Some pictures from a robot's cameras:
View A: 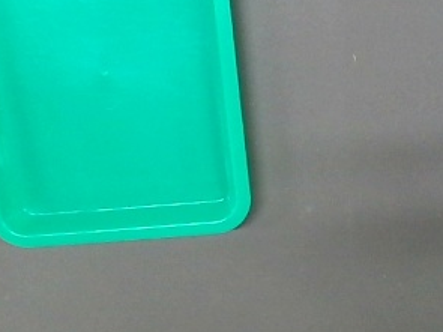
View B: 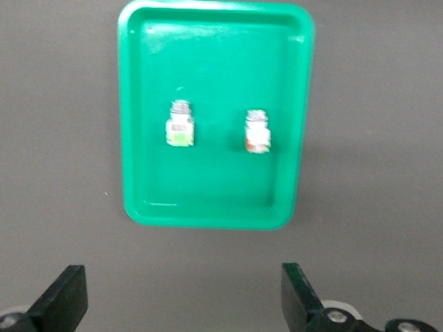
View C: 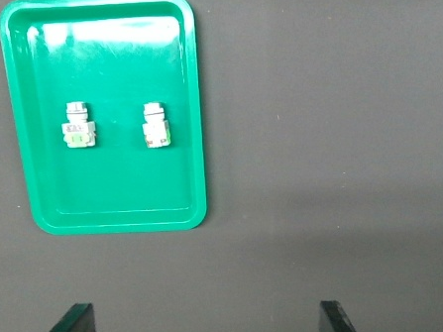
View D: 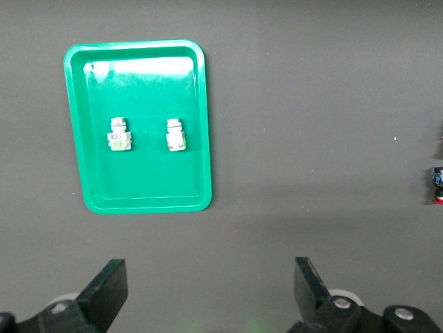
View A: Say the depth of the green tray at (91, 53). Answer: 57.8 centimeters.
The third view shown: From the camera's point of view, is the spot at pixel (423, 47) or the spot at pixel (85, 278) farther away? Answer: The spot at pixel (85, 278).
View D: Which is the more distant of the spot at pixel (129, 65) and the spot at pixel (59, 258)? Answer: The spot at pixel (59, 258).
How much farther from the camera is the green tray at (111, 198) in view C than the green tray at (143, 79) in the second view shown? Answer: 11.3 centimeters.
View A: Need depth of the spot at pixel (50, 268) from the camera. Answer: 65.0 centimeters.
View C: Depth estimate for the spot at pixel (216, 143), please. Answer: 57.6 centimeters.
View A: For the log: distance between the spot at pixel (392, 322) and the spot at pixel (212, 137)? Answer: 28.1 centimeters.
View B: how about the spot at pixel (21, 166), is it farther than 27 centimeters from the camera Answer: Yes.
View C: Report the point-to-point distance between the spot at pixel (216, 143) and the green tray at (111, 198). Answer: 18.5 centimeters.
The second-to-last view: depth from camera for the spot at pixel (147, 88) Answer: 56.5 centimeters.
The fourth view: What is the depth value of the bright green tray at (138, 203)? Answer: 60.5 centimeters.
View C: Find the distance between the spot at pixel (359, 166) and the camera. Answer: 57.3 centimeters.
